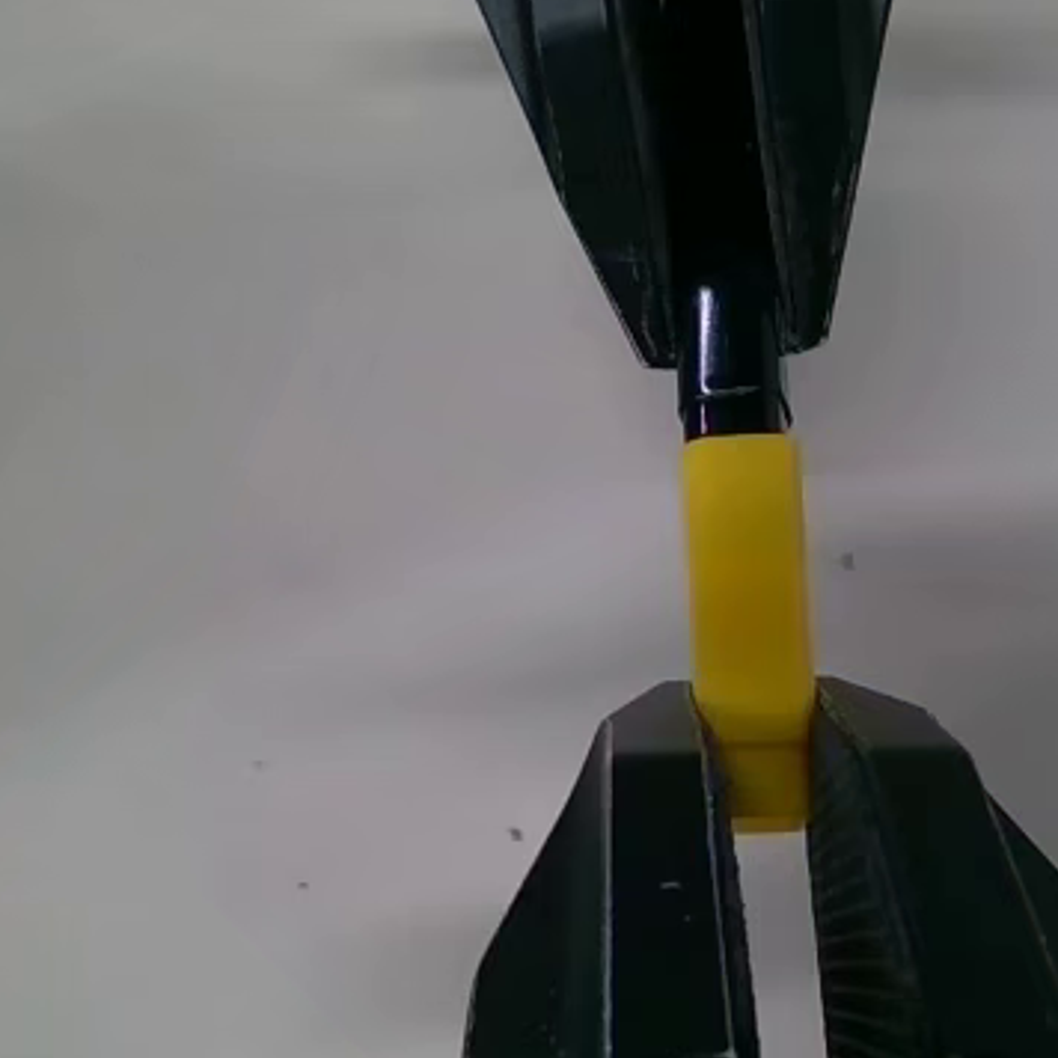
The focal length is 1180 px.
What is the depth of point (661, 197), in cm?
9.6
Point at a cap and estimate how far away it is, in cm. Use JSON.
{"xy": [738, 610], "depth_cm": 9.3}
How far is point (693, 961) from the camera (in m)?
0.064
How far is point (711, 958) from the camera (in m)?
0.065
